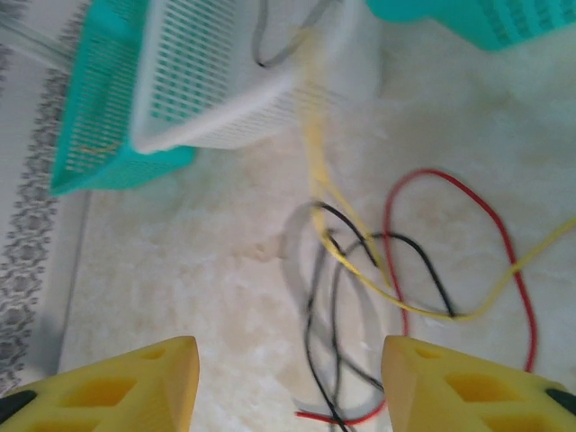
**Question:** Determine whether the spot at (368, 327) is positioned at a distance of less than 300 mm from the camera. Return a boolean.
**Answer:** true

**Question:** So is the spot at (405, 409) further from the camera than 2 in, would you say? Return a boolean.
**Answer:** true

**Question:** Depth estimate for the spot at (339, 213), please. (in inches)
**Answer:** 11.7 in

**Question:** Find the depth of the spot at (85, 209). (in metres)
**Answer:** 0.726 m

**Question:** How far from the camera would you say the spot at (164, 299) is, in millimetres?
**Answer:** 448 mm

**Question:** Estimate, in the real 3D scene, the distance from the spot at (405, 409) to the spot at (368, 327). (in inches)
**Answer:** 7.5 in

